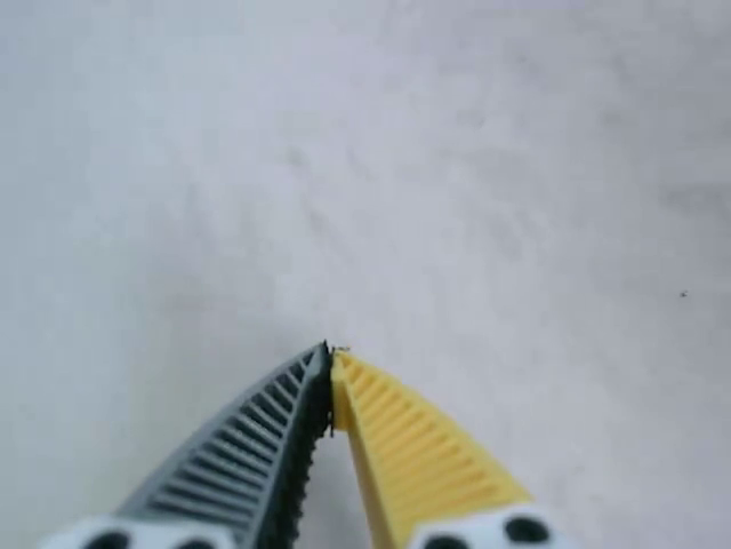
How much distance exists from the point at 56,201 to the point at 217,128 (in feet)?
0.278

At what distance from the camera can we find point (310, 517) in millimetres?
157

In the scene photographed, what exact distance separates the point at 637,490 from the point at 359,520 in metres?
0.076

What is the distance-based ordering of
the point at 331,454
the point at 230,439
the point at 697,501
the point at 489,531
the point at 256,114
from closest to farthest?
the point at 489,531 → the point at 230,439 → the point at 697,501 → the point at 331,454 → the point at 256,114

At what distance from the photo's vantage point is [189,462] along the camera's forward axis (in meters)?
0.088

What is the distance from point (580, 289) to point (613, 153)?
0.136 feet

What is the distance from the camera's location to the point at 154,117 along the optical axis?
21.6cm

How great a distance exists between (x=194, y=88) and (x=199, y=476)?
17.3 centimetres

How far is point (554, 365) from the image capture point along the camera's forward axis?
143 millimetres

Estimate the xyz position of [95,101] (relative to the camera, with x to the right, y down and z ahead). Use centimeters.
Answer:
(-12.1, -7.9, 23.1)

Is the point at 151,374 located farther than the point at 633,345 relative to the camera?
Yes

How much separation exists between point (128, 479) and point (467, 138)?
16.6 cm

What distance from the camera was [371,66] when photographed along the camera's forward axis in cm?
18.5

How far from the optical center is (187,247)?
195mm

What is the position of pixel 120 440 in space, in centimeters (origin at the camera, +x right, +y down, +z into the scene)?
(-9.0, 6.0, 18.9)

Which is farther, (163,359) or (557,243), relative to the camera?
(163,359)

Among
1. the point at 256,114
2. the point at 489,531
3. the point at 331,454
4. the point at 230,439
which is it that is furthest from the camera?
the point at 256,114

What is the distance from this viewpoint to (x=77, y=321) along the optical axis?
0.684ft

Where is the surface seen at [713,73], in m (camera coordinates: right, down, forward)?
(0.099, -0.058, 0.146)

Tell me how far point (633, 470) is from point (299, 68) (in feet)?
0.560

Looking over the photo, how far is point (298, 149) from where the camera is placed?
18.8 centimetres

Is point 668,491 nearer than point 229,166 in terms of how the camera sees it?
Yes

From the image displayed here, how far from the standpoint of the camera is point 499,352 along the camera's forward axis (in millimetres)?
148
